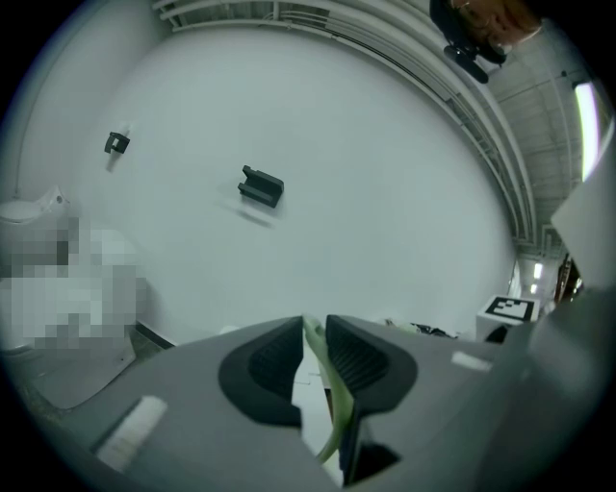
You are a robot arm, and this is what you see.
the depth at the spot at column 426, row 241 (centimetres)?
Answer: 75.5 cm
Identify the one closer to the camera: the spot at column 304, row 150 or the spot at column 404, row 277.
Answer: the spot at column 304, row 150
What's nearer the camera in this picture, the spot at column 378, row 209 or the dark hook @ column 261, row 185?
Answer: the dark hook @ column 261, row 185
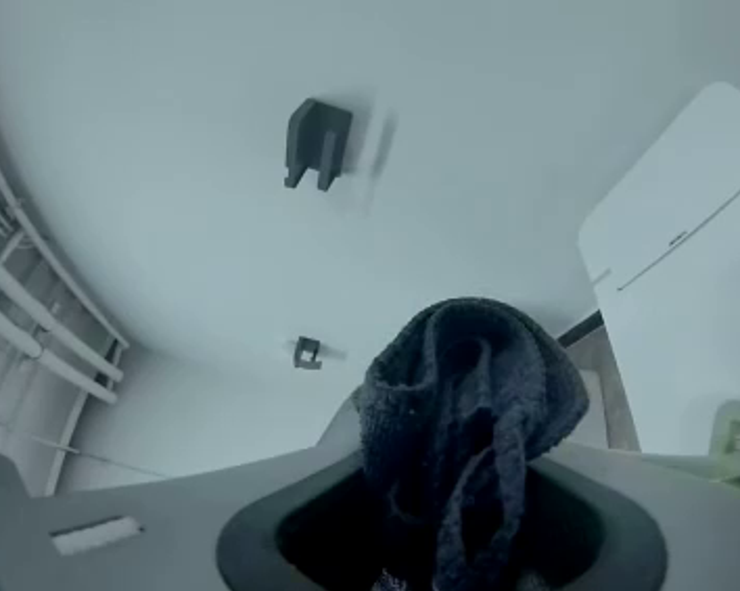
the depth at the spot at column 258, row 366 (centimetres)?
Answer: 207.3 cm
Identify the one closer to the camera: the spot at column 477, row 477 or the spot at column 414, row 257.
Answer: the spot at column 477, row 477
What's nearer the camera in this picture, the spot at column 419, row 99 or the spot at column 205, row 452?
Answer: the spot at column 419, row 99
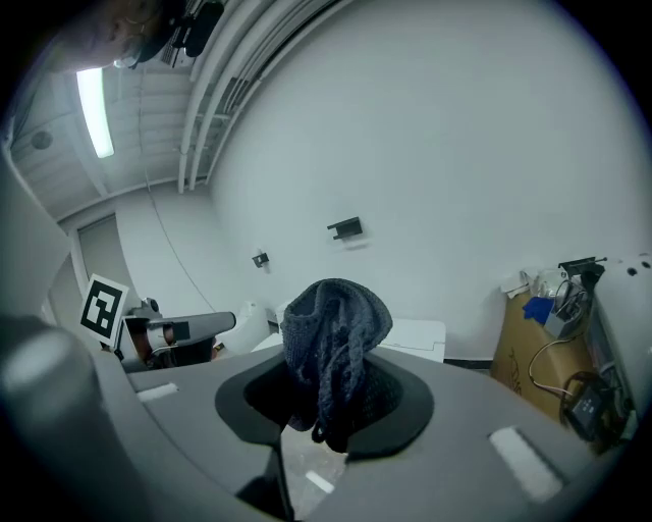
the depth at the spot at column 342, row 265 (centimetres)?
Answer: 105.0 cm
Identify the one closer to the camera: the spot at column 274, row 364 or the spot at column 206, row 201.
Answer: the spot at column 274, row 364
What's nearer the camera in this picture, the spot at column 285, row 364 or the spot at column 355, row 250?
Answer: the spot at column 285, row 364
